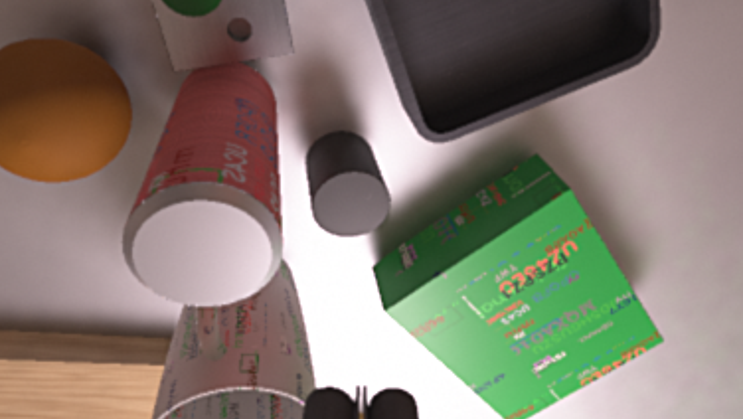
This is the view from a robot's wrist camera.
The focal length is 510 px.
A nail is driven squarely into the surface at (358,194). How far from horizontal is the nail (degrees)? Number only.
90
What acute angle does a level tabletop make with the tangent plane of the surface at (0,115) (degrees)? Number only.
24
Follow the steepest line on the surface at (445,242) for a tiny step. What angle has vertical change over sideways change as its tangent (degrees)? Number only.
90
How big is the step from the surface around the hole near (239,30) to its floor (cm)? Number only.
0.9
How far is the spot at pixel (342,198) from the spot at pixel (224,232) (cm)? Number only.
10.9
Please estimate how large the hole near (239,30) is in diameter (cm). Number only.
1.2
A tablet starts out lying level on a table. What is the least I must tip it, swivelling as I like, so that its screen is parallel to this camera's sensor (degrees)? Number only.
36
